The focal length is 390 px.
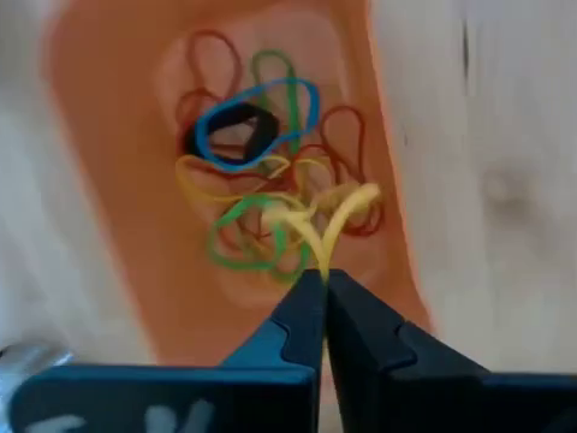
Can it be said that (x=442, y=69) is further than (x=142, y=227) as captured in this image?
No

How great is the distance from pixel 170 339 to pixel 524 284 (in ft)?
0.796

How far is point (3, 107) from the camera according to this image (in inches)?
10.15

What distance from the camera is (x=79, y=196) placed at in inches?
10.56

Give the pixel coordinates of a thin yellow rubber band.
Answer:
(338, 217)

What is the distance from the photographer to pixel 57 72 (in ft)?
0.797

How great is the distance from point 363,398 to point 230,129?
19.1 cm

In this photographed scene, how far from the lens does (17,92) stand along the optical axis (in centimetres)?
25.2

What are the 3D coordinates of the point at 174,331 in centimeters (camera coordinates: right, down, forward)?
(-8.5, 8.6, 28.6)

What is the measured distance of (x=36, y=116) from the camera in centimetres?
25.6

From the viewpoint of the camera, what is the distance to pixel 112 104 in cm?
24.1

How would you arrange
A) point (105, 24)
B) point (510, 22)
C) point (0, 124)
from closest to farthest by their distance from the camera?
point (510, 22) → point (105, 24) → point (0, 124)

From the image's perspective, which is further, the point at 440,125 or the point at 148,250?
the point at 148,250

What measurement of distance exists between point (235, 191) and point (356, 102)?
0.295ft

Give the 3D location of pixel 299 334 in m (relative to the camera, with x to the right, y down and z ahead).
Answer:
(0.002, 0.021, 0.068)

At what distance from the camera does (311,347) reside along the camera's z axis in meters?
0.064

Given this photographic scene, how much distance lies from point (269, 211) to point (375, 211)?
6.4cm

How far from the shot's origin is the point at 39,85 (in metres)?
0.249
